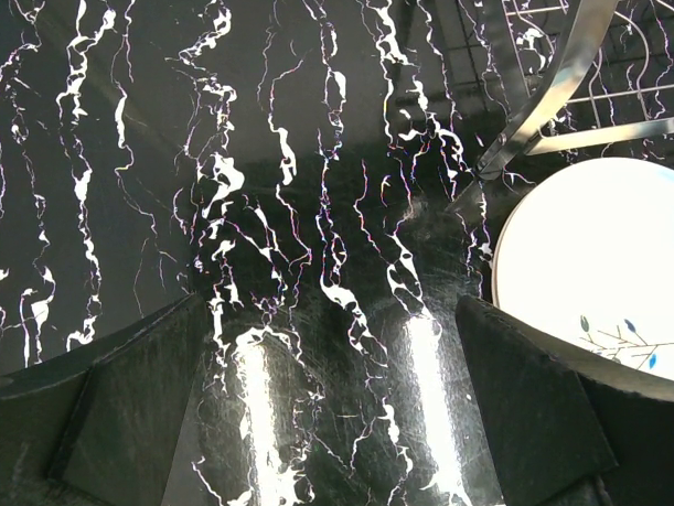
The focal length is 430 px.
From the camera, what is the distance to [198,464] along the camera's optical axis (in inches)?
12.91

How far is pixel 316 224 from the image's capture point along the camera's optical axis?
36.0 cm

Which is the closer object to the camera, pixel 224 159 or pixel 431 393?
pixel 431 393

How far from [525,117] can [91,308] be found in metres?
0.35

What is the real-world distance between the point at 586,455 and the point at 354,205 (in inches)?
11.73

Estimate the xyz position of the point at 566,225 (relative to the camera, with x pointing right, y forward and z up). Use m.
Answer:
(0.184, 0.342, 0.022)

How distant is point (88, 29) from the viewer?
396 mm

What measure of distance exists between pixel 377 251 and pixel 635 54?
0.30m

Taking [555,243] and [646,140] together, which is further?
[646,140]

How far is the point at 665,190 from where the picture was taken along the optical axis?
1.120ft

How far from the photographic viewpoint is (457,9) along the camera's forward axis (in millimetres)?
396

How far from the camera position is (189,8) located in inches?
15.71

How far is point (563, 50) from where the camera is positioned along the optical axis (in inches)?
8.57

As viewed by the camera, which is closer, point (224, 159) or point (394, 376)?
point (394, 376)

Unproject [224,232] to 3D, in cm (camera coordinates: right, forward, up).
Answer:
(-9.4, 36.0, 1.7)

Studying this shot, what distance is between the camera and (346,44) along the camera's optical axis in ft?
1.28

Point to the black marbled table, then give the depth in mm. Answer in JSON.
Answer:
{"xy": [150, 150], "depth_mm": 374}

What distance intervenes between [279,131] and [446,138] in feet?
0.48
